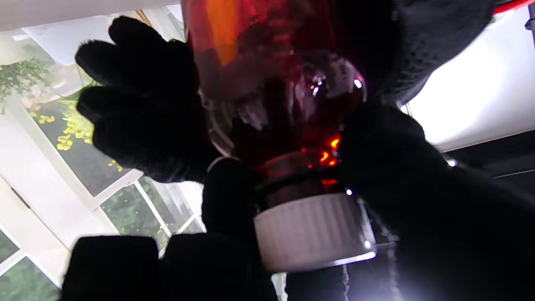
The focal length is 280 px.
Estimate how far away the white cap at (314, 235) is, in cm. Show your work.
Real size ≈ 2.0 cm
Edge pixels: (308, 197), (320, 267)
Apparent size = √((320 - 308)² + (267 - 197)²) = 71 px
Distance from the camera = focal length · real size / apparent size = 280 · 2.0 / 71 = 7.9 cm
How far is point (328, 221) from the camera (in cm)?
8.1
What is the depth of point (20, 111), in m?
0.433
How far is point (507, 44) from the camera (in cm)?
181.8
